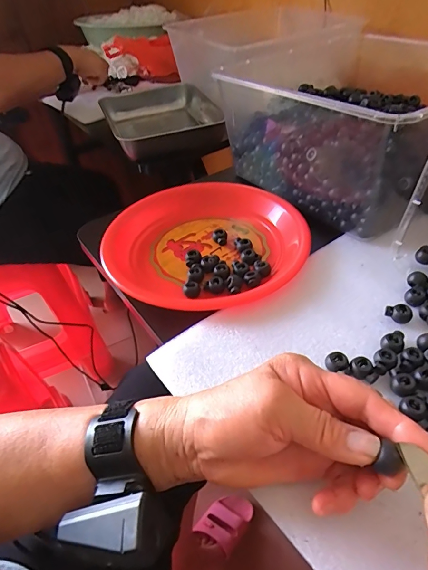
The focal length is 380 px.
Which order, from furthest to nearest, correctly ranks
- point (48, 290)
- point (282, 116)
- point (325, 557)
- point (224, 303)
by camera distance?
point (48, 290) → point (282, 116) → point (224, 303) → point (325, 557)

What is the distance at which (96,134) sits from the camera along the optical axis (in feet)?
3.870

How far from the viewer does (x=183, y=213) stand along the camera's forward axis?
50.4 cm

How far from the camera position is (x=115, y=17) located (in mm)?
1138

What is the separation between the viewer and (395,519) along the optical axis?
23.2 centimetres

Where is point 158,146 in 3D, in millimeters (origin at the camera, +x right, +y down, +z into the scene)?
(-92, -229, 626)

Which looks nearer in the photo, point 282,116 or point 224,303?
point 224,303

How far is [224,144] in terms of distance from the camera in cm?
67.5

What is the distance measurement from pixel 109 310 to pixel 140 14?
0.926 meters

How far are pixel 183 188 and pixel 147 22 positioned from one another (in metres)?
0.849

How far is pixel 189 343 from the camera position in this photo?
33.9cm

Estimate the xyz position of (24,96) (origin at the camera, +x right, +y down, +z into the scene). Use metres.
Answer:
(-0.347, -0.345, 0.697)

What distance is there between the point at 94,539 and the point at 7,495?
8.1cm

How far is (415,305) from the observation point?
34.9 centimetres

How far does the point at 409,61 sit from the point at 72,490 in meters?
0.811

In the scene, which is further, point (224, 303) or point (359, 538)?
point (224, 303)

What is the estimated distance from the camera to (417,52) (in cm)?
66.5

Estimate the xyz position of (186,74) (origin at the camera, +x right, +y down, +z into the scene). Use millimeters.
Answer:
(-68, -514, 931)

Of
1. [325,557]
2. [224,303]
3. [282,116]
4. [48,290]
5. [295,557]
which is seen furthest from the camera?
[48,290]

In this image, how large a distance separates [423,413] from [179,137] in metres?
0.529

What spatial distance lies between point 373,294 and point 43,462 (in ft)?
1.037

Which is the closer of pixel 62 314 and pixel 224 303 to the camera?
pixel 224 303

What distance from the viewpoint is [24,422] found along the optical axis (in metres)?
0.282
